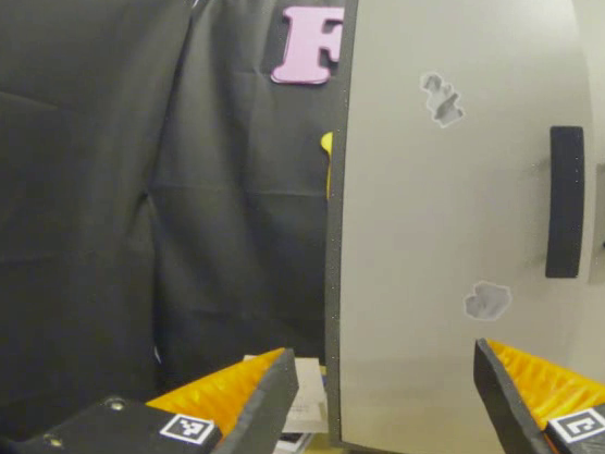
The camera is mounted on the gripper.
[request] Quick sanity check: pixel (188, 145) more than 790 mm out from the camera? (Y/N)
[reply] Y
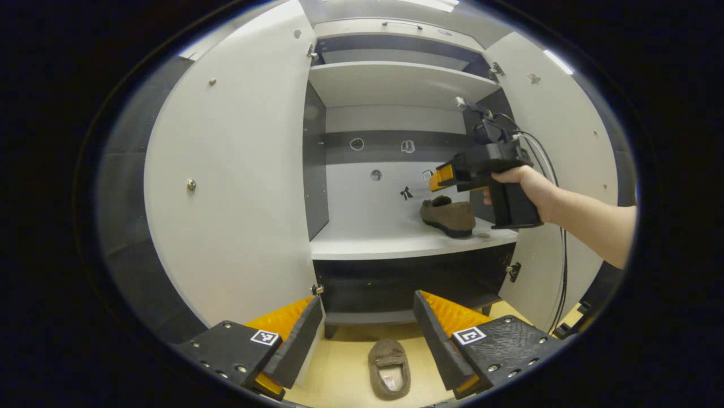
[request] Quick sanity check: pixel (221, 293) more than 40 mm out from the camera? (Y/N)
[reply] Y
